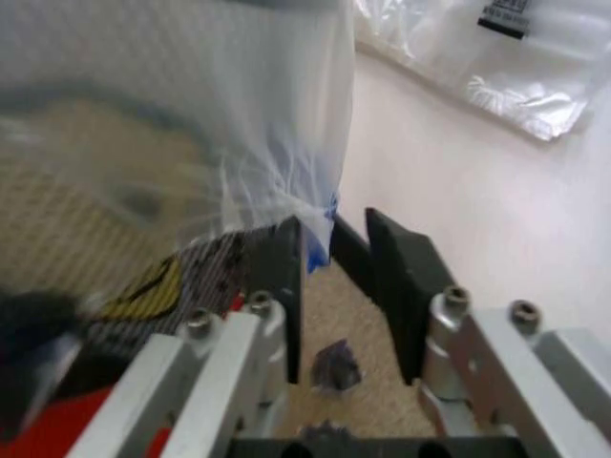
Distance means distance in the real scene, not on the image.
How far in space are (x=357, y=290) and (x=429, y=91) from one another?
0.21 m

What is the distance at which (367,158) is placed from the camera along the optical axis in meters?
0.41

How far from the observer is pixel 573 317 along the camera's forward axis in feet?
0.88

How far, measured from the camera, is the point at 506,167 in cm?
28.8

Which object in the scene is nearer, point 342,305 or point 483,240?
point 483,240

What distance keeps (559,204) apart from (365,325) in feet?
0.73

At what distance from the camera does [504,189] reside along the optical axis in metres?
0.29

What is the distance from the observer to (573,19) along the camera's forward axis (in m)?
0.23

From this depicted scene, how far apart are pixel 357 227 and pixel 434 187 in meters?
0.12

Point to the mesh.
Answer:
(143, 276)

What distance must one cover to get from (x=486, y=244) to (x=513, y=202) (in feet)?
0.13

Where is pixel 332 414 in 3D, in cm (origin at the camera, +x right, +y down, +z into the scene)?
(2.9, 13.7, 30.7)

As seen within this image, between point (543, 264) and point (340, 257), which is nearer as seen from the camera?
point (543, 264)

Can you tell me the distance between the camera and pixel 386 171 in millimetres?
386

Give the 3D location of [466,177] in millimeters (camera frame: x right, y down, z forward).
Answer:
(168, -41, 316)

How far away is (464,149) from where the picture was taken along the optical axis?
1.027 ft

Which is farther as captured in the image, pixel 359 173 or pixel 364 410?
pixel 359 173

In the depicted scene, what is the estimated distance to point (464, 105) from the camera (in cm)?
30.4
